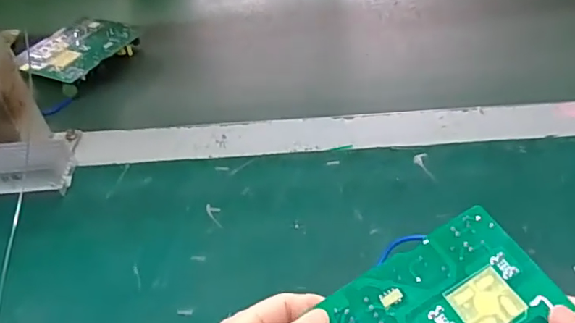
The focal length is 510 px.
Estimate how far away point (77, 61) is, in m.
0.617
